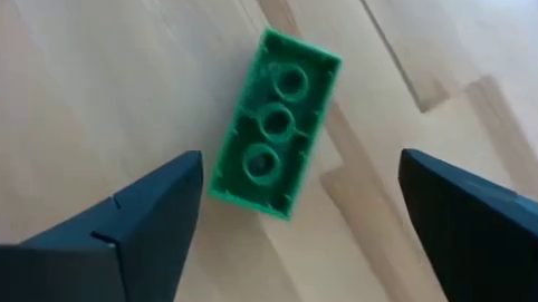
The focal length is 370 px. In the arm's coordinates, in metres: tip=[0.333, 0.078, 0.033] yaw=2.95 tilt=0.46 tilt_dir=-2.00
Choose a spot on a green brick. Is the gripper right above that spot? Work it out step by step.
Green brick: at (277, 124)
Where the gripper would land: (299, 164)
Error right in the image ≈ -0.008 m
Error up in the image ≈ 0.015 m
Image right, in the arm's axes = (cos(yaw), sin(yaw)) = (cos(2.95), sin(2.95)) = (-0.982, 0.190)
Image up, in the arm's axes = (-sin(yaw), cos(yaw)) = (-0.190, -0.982)
Move = error right × image right + error up × image up = -0.008 × (-0.982, 0.190) + 0.015 × (-0.190, -0.982) = (0.005, -0.016) m
New position = tip + move = (0.333, 0.078) + (0.005, -0.016) = (0.338, 0.062) m
Distance to move = √(0.005² + (-0.016)²) = 0.017 m
Lined up (within 0.02 m)? 0.017 < 0.02, so yes
